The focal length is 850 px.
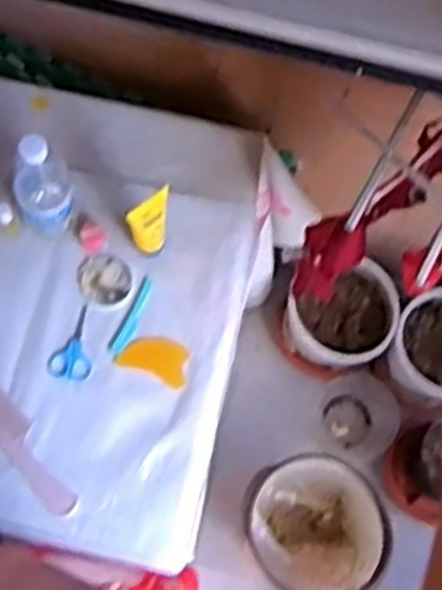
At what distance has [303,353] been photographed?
1.834 m

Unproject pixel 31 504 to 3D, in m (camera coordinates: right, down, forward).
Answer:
(-0.220, 0.240, 1.007)

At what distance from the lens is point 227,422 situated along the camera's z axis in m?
1.930

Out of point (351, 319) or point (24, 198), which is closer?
point (24, 198)

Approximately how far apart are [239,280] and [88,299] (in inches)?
7.72

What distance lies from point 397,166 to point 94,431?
0.474 metres

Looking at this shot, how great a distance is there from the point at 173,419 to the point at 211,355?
3.61 inches

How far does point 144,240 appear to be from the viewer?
1.035m

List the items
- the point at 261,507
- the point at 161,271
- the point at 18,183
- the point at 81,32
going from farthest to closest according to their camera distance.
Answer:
the point at 261,507 > the point at 81,32 > the point at 161,271 > the point at 18,183

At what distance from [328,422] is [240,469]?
0.231m

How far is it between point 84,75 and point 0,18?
172mm

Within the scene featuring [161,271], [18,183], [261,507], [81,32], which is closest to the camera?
[18,183]

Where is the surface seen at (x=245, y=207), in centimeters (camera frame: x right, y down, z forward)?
(3.2, -11.6, 111.8)

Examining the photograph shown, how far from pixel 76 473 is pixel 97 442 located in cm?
4.2

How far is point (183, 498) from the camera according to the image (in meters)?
1.038

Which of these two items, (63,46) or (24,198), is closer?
(24,198)

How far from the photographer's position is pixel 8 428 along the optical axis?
103.2cm

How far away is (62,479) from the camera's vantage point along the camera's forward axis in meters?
1.020

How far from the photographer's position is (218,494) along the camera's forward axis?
6.453 feet

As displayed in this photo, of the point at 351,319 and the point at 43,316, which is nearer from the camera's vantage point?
the point at 43,316

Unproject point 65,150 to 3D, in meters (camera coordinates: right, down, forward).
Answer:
(-0.209, -0.193, 1.114)

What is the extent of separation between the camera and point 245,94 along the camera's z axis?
4.597 feet

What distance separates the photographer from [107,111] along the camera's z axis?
116.4 cm
